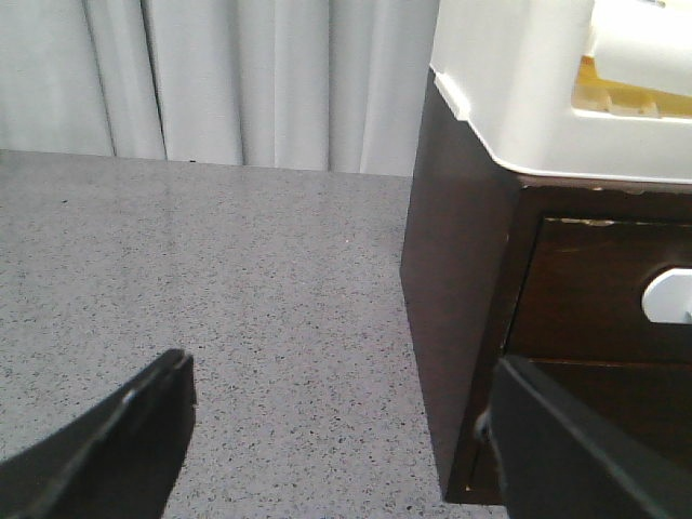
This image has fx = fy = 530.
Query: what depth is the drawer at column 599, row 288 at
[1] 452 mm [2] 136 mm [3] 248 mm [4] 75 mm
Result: [3]
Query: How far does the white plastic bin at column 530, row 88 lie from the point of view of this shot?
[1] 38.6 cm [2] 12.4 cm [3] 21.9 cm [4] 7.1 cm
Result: [3]
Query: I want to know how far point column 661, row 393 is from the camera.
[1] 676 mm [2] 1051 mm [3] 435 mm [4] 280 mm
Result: [4]
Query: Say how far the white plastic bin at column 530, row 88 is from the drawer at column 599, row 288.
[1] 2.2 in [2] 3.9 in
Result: [2]
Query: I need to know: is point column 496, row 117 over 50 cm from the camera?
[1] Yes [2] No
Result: [2]
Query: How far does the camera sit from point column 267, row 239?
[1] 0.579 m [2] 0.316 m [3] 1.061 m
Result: [1]
